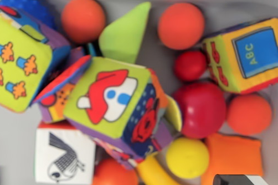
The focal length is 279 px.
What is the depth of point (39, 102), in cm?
35.5
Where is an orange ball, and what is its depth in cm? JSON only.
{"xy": [115, 182], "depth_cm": 38.8}
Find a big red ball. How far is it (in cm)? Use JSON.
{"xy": [203, 109], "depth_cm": 36.1}
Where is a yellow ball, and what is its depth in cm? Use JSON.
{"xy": [187, 158], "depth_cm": 39.5}
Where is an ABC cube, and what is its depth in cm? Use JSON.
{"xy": [245, 55], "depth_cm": 34.7}
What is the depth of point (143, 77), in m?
0.272
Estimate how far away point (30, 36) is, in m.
0.256
